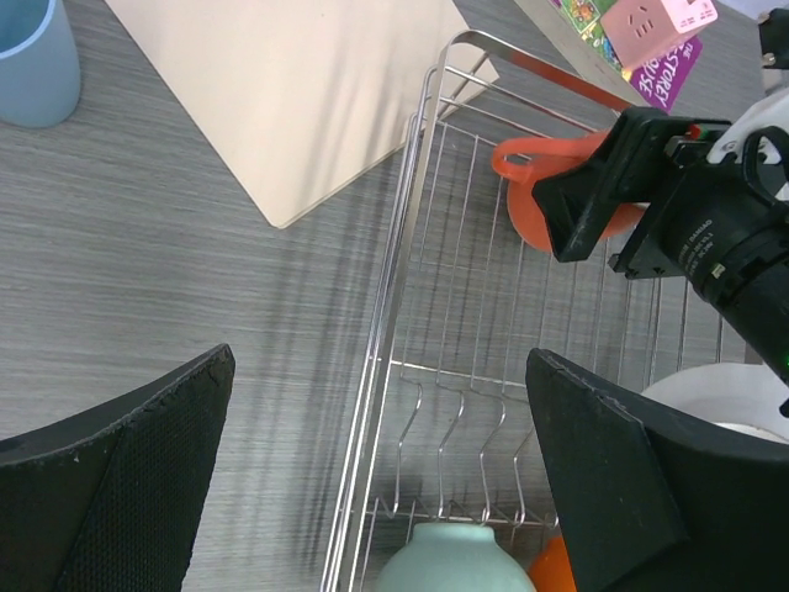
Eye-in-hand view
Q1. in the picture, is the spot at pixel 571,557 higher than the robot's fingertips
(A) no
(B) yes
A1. A

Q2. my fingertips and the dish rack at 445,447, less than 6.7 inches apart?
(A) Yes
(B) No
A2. B

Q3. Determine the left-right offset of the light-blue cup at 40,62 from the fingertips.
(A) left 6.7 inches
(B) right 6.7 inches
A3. A

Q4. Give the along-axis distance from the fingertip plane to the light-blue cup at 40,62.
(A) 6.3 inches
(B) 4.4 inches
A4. A

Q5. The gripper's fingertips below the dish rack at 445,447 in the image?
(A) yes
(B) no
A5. B

